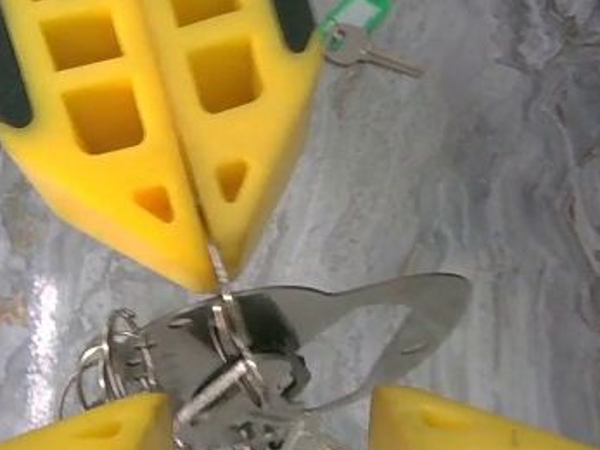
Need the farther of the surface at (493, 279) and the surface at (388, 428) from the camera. the surface at (493, 279)
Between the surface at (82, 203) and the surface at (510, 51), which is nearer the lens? the surface at (82, 203)
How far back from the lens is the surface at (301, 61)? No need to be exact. about 10 centimeters
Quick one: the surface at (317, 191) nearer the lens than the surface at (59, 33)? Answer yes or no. no
